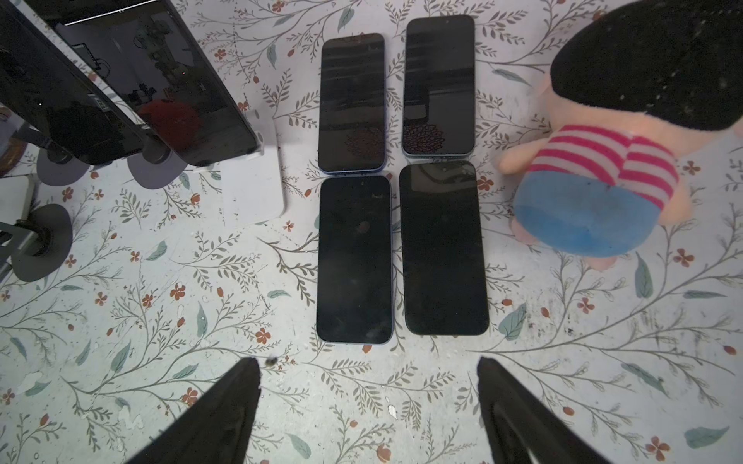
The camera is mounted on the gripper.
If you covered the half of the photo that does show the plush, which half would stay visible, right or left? Left.
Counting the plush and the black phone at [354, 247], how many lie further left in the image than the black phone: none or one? None.
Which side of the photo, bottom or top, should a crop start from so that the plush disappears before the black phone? Top.
